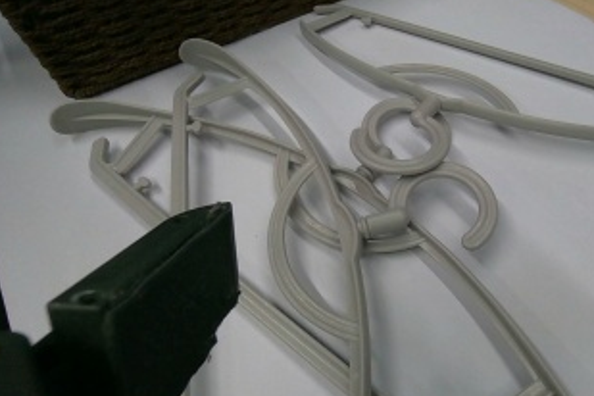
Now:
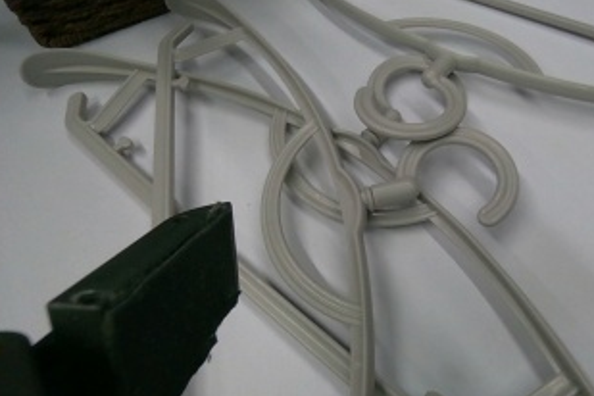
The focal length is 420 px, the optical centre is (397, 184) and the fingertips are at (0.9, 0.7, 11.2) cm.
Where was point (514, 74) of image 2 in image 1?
[493, 112]
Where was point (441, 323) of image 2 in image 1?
[430, 338]
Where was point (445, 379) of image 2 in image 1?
[435, 388]
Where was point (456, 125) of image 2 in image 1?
[441, 160]
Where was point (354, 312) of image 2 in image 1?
[353, 329]
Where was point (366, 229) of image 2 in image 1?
[362, 255]
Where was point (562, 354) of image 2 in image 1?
[539, 363]
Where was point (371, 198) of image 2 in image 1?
[367, 227]
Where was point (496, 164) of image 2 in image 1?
[478, 194]
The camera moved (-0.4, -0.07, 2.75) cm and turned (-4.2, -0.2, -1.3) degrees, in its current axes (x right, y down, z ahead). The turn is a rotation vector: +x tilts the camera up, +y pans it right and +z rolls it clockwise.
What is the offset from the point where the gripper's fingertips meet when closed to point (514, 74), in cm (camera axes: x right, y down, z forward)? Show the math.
In image 1: (493, 112)
Lens distortion: small
Without the rotation = (493, 112) rotated by (4.2, 0.2, 1.3) degrees = (498, 82)
Shift in x = 498 - 514 = -16 px
Pixels from centre = 498 - 397 = 101 px
Depth = (focal length * move right - pixels from centre * move ahead) / shift = (420 * (-0.4) - 101 * 2.75) / (-16) = (-168 - 277.75) / (-16) = -445.75 / (-16) = 27.9 cm
Right of the camera = (x - centre x) * depth / focal length = (514 - 397) * 27.9 / 420 = 7.8 cm
Down from the camera = (y - centre y) * depth / focal length = (74 - 184) * 27.9 / 420 = -7.3 cm
From the fingertips = (right, down, depth) - fingertips = (7.8, -7.3, 27.9) - (0.9, 0.7, 11.2) = (6.9, -8.0, 16.7) cm
Between the fingers? no
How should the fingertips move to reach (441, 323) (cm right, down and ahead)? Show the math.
In image 1: (430, 338)
Lens distortion: small
Without the rotation = (430, 338) rotated by (4.2, 0.2, 1.3) degrees = (428, 305)
Shift in y = 305 - 323 = -18 px
Pixels from centre = 305 - 184 = 121 px
Depth = (focal length * move down - pixels from centre * move ahead) / shift = (420 * (-0.07) - 121 * 2.75) / (-18) = (-29.4 - 332.75) / (-18) = -362.15 / (-18) = 20.1 cm
Right of the camera = (x - centre x) * depth / focal length = (441 - 397) * 20.1 / 420 = 2.1 cm
Down from the camera = (y - centre y) * depth / focal length = (323 - 184) * 20.1 / 420 = 6.7 cm
From the fingertips = (right, down, depth) - fingertips = (2.1, 6.7, 20.1) - (0.9, 0.7, 11.2) = (1.2, 6.0, 8.9) cm
Between the fingers? no
